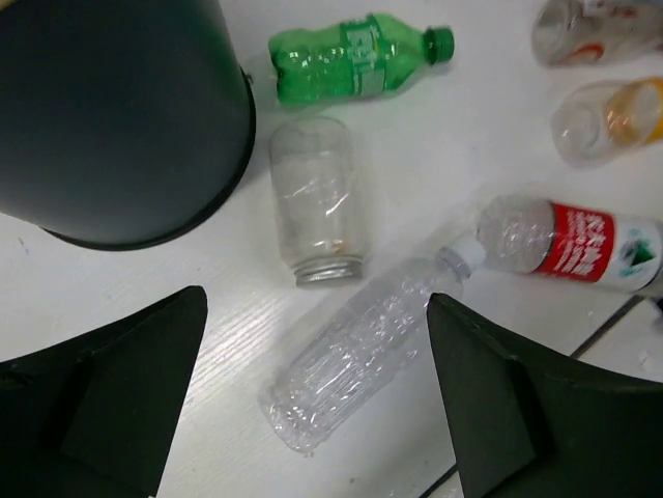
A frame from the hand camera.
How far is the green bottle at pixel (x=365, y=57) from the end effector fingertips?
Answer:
25.2 centimetres.
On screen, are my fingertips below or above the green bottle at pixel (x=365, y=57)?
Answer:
Below.
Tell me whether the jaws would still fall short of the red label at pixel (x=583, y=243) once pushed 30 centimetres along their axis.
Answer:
No.
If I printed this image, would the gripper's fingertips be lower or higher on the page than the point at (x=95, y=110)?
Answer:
Lower.
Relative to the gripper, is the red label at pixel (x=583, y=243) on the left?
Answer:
No.
